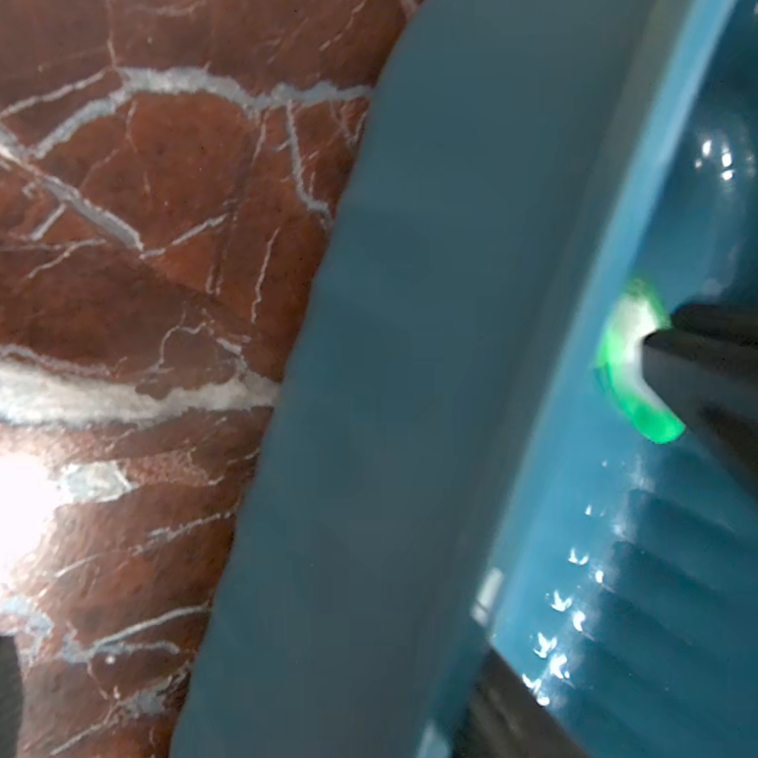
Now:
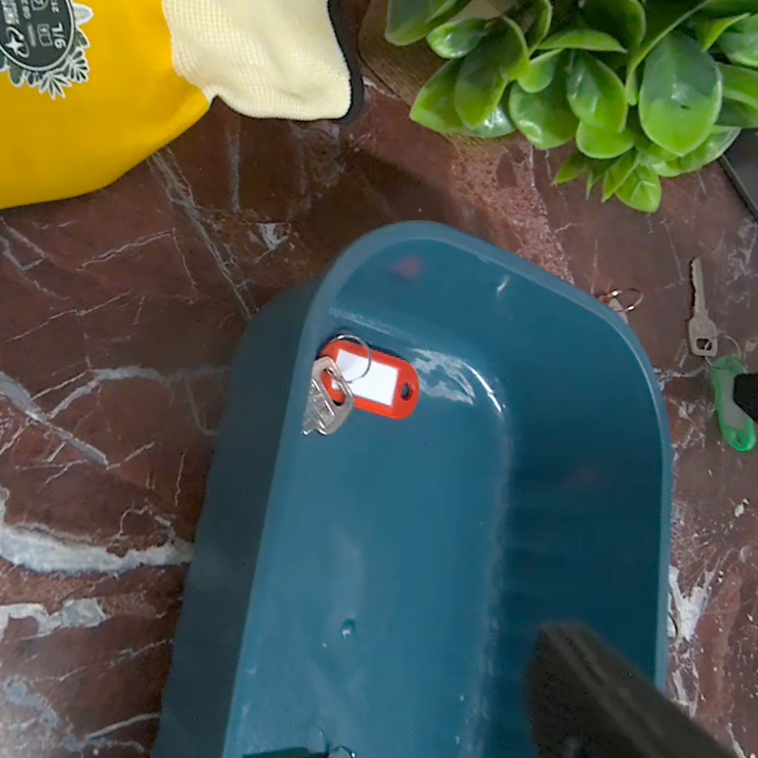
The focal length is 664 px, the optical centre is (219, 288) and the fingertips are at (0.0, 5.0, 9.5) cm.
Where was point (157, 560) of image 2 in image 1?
[217, 404]
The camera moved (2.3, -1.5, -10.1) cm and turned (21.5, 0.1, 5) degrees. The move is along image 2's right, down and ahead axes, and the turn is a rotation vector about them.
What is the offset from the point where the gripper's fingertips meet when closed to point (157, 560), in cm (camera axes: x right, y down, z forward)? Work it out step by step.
In image 1: (217, 404)
Lens distortion: small, but non-square pixels can throw off triangulation
Depth by eye ≈ 21.6 cm
Right of the camera ≈ -2.0 cm
Down from the camera ≈ 8.3 cm
From the fingertips = (right, down, depth) − fingertips = (-2.0, 8.3, 21.6) − (0.0, 5.0, 9.5) = (-2.0, 3.3, 12.1) cm
If I closed now, would that point be between the fingertips? no
